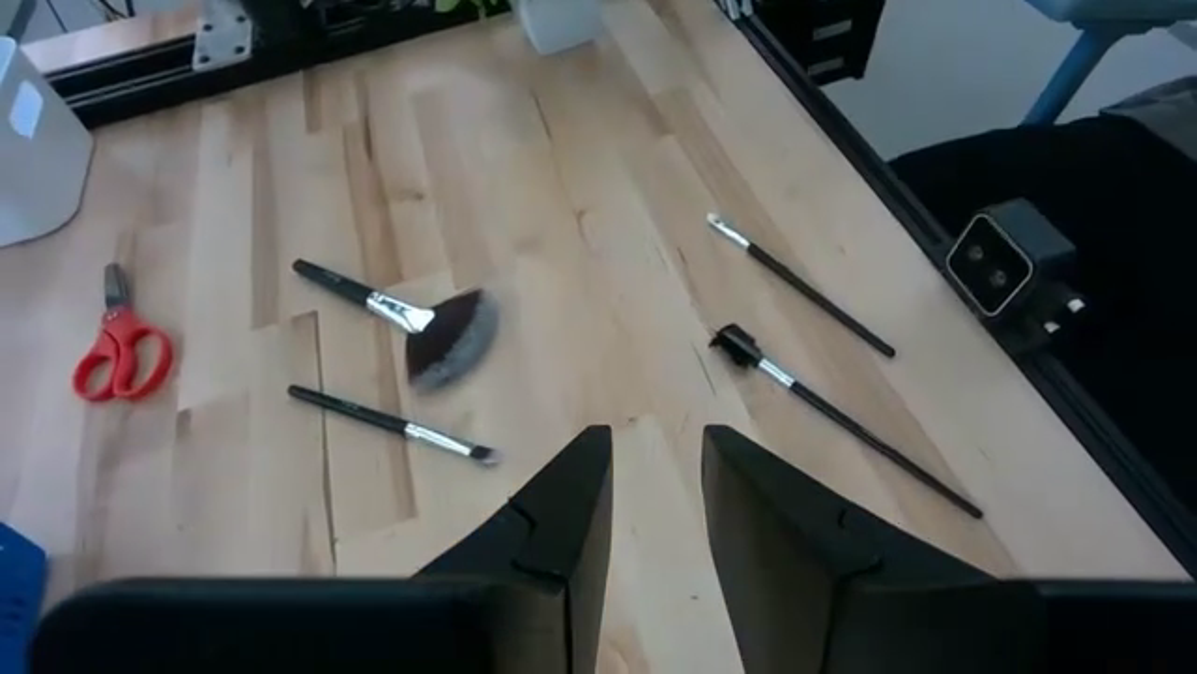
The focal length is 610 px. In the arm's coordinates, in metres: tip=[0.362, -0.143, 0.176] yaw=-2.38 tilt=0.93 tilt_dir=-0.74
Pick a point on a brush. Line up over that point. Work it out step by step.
Brush: pixel (451, 330)
Where the gripper would land: (669, 619)
Error right in the picture ≈ -0.115 m
Error up in the picture ≈ 0.151 m
Picture right, in the arm's axes = (cos(yaw), sin(yaw)) = (cos(-2.38), sin(-2.38)) = (-0.724, -0.690)
Picture up, in the arm's axes = (-sin(yaw), cos(yaw)) = (0.690, -0.724)
Move = error right × picture right + error up × picture up = -0.115 × (-0.724, -0.690) + 0.151 × (0.690, -0.724) = (0.187, -0.030) m
New position = tip + move = (0.362, -0.143) + (0.187, -0.030) = (0.549, -0.173) m
Distance to move = √(0.187² + (-0.030)²) = 0.189 m
Lined up before moving (within 0.02 m)? 0.189 ≥ 0.02, so no
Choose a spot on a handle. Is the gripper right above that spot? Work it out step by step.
Handle: pixel (343, 287)
Where the gripper would land: (669, 619)
Error right in the picture ≈ -0.194 m
Error up in the picture ≈ 0.193 m
Picture right, in the arm's axes = (cos(yaw), sin(yaw)) = (cos(-2.38), sin(-2.38)) = (-0.724, -0.690)
Picture up, in the arm's axes = (-sin(yaw), cos(yaw)) = (0.690, -0.724)
Move = error right × picture right + error up × picture up = -0.194 × (-0.724, -0.690) + 0.193 × (0.690, -0.724) = (0.274, -0.006) m
New position = tip + move = (0.362, -0.143) + (0.274, -0.006) = (0.636, -0.149) m
Distance to move = √(0.274² + (-0.006)²) = 0.274 m
Lined up (within 0.02 m)? 0.274 ≥ 0.02, so no
